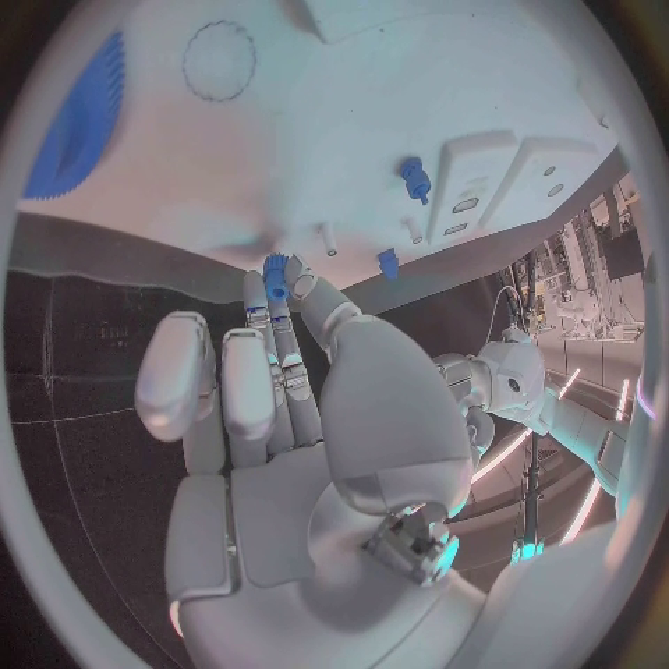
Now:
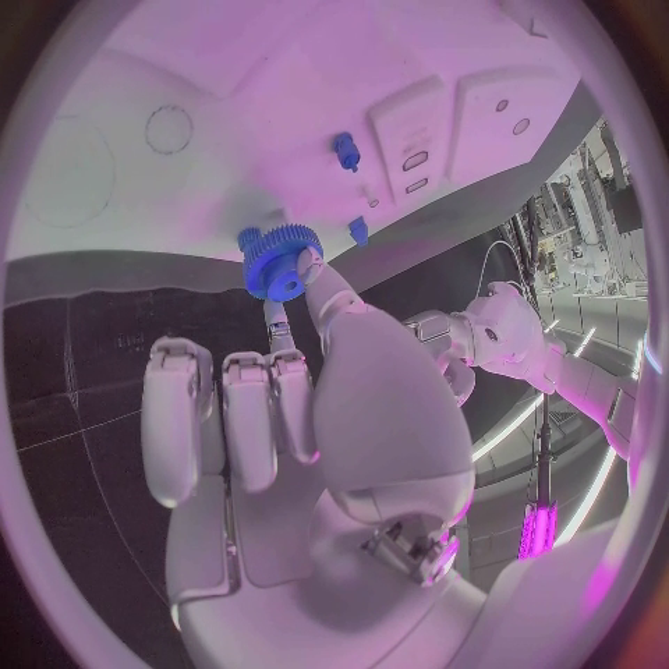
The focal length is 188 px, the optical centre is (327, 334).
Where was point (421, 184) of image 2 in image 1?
[459, 228]
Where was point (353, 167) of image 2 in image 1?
[422, 198]
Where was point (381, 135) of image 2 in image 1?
[451, 174]
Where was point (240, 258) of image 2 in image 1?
[253, 267]
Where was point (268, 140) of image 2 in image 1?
[342, 135]
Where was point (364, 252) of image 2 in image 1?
[381, 282]
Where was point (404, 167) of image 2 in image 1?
[454, 210]
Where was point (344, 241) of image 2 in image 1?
[370, 270]
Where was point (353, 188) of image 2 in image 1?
[398, 219]
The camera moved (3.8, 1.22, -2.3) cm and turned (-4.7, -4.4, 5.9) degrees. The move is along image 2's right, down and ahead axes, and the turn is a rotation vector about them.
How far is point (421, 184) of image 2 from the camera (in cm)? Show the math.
Same point in image 1: (459, 228)
Lens distortion: too large to triangulate
Depth ≈ 15.6 cm
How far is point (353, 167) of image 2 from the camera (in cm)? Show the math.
Same point in image 1: (422, 198)
Lens distortion: too large to triangulate
Depth ≈ 10.3 cm
